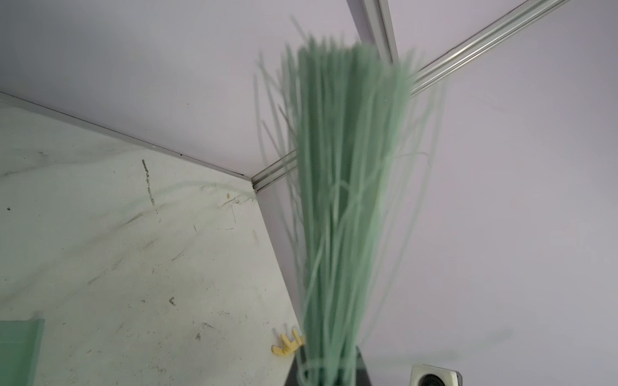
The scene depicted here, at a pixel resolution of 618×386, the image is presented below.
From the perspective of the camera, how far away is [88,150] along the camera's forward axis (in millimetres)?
370

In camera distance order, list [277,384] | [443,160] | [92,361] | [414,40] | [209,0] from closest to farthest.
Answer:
[92,361] < [209,0] < [277,384] < [414,40] < [443,160]

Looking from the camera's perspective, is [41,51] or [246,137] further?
[246,137]

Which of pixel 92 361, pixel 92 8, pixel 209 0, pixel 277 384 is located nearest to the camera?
pixel 92 361

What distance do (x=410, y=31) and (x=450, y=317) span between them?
51.2cm

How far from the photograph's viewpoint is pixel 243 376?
40.7 centimetres

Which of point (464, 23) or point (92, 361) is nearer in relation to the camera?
point (92, 361)

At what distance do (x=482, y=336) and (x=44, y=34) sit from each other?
75.3 cm

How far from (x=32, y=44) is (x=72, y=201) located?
149 millimetres

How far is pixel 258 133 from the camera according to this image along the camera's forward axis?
0.593 metres

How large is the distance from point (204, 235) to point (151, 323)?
0.518 feet

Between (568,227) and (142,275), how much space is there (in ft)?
2.250

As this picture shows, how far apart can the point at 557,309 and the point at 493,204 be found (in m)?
0.205

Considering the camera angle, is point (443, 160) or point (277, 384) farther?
point (443, 160)

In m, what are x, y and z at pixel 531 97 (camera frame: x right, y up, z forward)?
(0.438, 0.175, 0.529)

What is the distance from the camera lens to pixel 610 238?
0.451m

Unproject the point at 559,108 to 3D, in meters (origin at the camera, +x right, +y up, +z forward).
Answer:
(0.478, 0.150, 0.508)

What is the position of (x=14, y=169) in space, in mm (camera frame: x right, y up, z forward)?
(-282, 21, 294)

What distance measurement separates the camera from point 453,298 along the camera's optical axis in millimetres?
546

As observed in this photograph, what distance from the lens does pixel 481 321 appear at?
51.9 centimetres

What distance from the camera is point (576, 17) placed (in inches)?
20.27

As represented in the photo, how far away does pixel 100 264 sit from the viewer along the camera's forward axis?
0.320 m

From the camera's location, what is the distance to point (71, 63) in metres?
0.337
